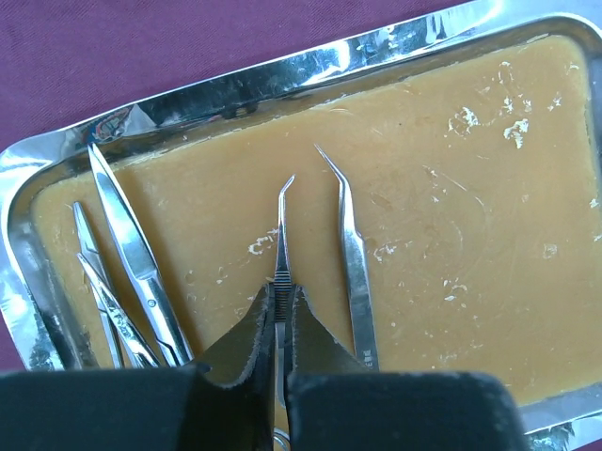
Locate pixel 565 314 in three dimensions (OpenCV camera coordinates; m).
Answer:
(0.116, 0.039, 0.163)

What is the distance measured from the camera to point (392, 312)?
0.157 meters

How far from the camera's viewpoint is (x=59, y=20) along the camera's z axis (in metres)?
0.133

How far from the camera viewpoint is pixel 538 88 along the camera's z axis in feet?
0.477

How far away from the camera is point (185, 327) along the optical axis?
0.152 meters

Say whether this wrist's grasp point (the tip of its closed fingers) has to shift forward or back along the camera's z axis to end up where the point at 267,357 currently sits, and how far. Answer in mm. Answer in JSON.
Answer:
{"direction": "back", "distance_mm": 67}

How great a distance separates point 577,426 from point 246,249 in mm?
175

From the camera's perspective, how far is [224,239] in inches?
5.80

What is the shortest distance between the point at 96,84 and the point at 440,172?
0.453 feet

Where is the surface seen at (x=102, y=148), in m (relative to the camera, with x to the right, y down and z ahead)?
(-0.076, -0.029, 0.134)

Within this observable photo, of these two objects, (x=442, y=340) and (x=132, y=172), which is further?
(x=442, y=340)

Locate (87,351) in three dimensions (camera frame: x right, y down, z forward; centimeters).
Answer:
(-9.1, 5.1, 15.0)

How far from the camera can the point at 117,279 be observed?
14.6cm

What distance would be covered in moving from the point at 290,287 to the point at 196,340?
0.160 feet

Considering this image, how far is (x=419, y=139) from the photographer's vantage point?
0.479ft

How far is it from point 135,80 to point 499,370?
19.6 centimetres

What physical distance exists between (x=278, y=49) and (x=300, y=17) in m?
0.014

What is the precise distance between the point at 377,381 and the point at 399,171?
12.4 cm

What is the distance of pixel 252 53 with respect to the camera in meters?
0.139

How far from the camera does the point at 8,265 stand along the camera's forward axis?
0.138 metres

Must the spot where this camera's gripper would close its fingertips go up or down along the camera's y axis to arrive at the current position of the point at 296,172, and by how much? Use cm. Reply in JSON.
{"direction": "up", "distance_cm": 4.7}

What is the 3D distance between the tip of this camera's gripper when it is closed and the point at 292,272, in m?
0.007

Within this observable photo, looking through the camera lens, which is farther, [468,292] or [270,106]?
[468,292]

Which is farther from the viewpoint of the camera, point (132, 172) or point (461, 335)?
point (461, 335)

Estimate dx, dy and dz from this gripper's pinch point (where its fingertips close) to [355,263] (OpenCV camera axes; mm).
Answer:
(27, -10, 0)
